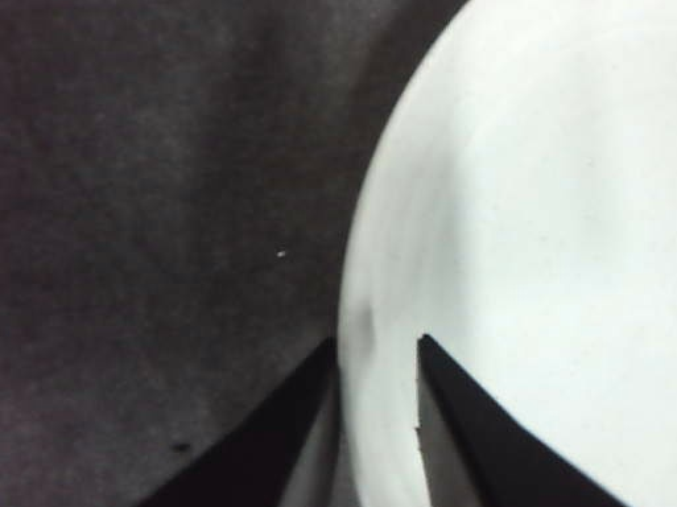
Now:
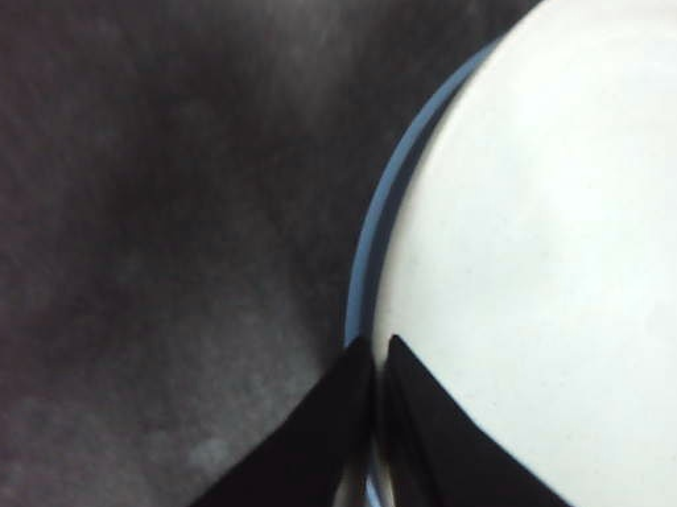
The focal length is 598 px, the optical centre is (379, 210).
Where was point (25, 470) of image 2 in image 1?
out of view
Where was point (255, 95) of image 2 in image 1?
out of view
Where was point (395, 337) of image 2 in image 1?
on the gripper
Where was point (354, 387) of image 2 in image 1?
on the gripper
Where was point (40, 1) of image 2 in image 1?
out of view
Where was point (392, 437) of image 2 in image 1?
on the gripper
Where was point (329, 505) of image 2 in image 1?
on the gripper
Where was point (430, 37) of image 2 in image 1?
out of view
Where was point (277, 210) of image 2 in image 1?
out of view
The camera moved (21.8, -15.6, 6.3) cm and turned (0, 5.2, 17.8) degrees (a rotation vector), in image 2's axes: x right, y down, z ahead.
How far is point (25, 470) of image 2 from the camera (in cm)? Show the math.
In image 1: out of view, so can't triangulate
Depth by eye: about 14.1 cm
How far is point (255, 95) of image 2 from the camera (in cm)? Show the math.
In image 1: out of view, so can't triangulate
Depth by eye: about 16.7 cm
